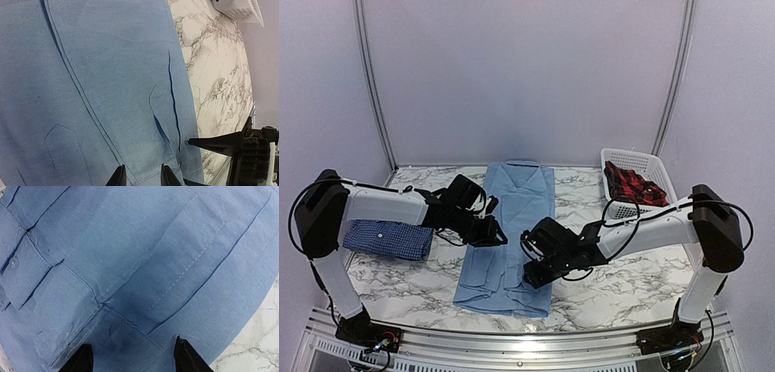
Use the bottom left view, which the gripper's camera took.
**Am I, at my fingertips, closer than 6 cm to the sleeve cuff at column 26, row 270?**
No.

